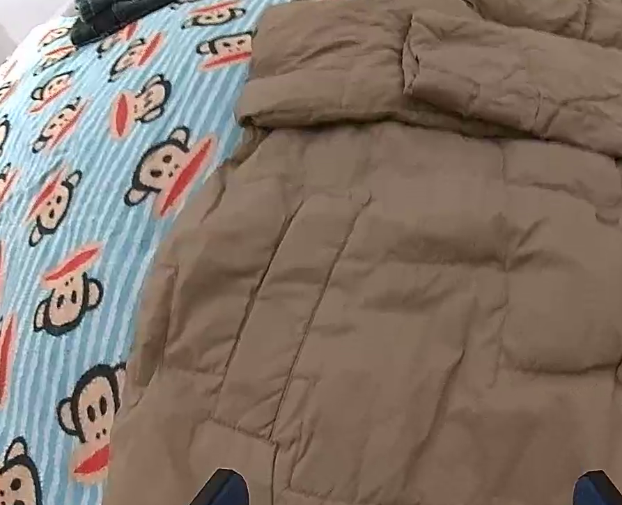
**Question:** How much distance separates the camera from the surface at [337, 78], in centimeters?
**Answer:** About 29.6 cm.

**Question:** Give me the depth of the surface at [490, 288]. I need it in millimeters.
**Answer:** 206 mm.

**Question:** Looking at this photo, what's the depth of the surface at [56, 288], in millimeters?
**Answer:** Approximately 306 mm.

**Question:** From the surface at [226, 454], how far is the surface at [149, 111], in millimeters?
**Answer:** Just about 323 mm.

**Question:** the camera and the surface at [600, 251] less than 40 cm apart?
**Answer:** yes

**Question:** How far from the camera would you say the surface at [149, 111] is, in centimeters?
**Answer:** Maybe 38.1 cm.

